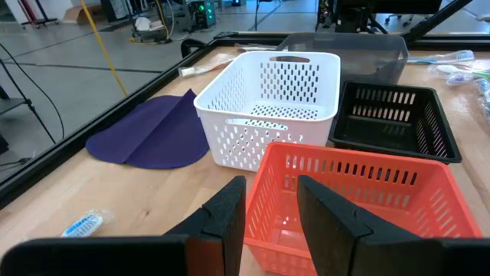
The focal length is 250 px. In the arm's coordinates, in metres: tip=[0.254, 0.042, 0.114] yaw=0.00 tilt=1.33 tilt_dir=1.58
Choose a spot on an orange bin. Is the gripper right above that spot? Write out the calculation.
Orange bin: pixel (402, 187)
Spot straight below the gripper: below the picture
Gap right in the picture ≈ 0.125 m
Gap up in the picture ≈ 0.081 m
Picture right, in the arm's axes = (cos(yaw), sin(yaw)) = (cos(0.00), sin(0.00)) = (1.000, 0.000)
Picture up, in the arm's axes = (-sin(yaw), cos(yaw)) = (0.000, 1.000)
Move = gap right × picture right + gap up × picture up = 0.125 × (1.000, 0.000) + 0.081 × (0.000, 1.000) = (0.125, 0.081) m
New position = tip + move = (0.254, 0.042) + (0.125, 0.081) = (0.379, 0.123) m
Distance to move = √(0.125² + 0.081²) = 0.149 m
Lined up (within 0.02 m)? 0.149 ≥ 0.02, so no
